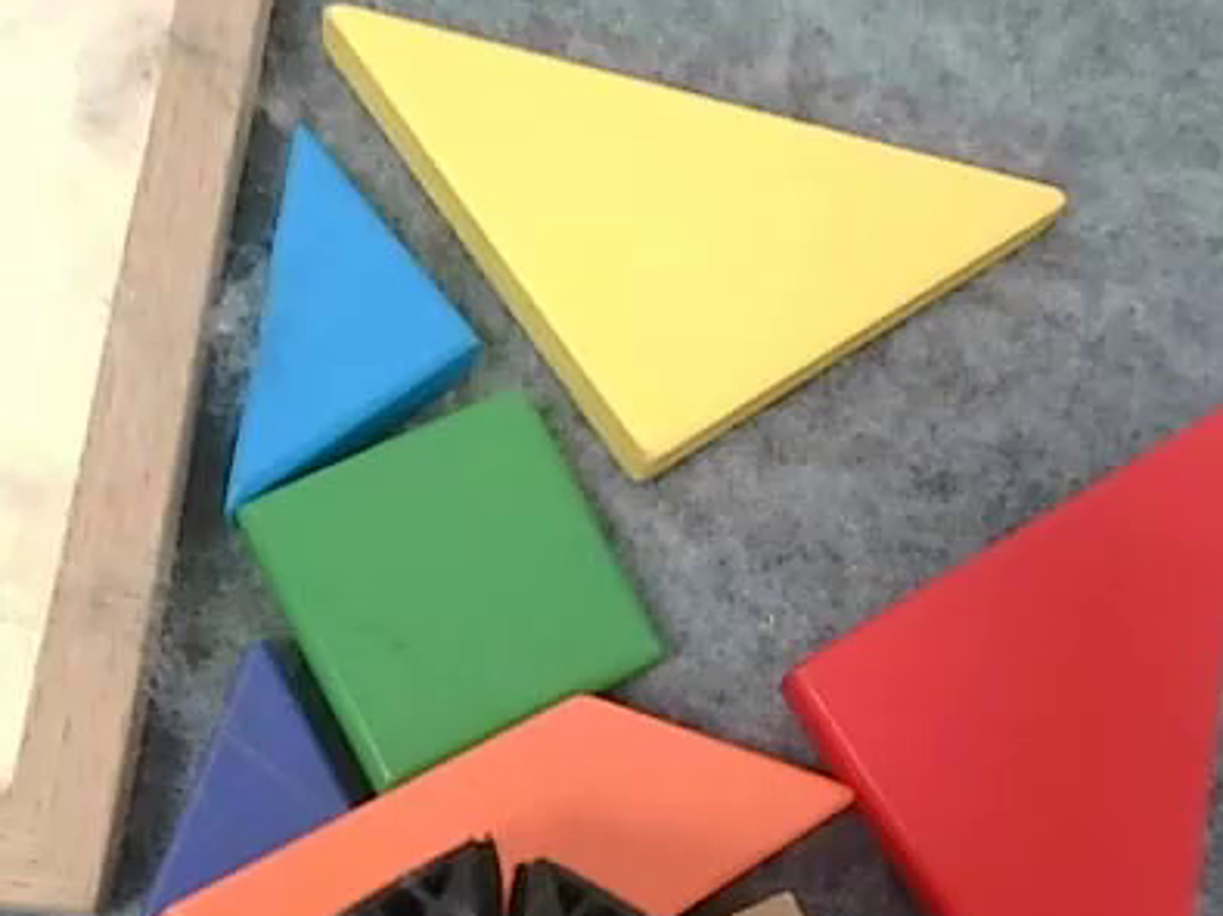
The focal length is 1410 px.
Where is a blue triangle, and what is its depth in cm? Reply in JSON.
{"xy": [367, 340], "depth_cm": 15.1}
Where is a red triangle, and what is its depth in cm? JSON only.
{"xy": [1013, 725], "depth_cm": 15.3}
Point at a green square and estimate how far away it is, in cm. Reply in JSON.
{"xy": [448, 579], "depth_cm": 14.7}
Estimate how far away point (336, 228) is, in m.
0.153
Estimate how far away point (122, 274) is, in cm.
14.8
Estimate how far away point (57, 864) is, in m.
0.133
